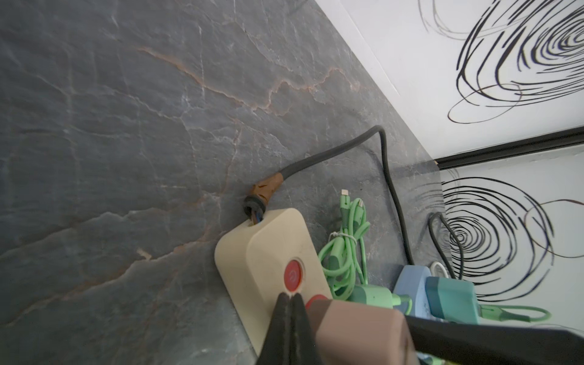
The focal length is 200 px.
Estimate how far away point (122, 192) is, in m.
0.087
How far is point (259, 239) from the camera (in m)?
0.096
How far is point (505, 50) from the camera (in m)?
0.325
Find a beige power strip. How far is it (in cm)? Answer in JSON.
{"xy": [266, 259], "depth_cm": 9.7}
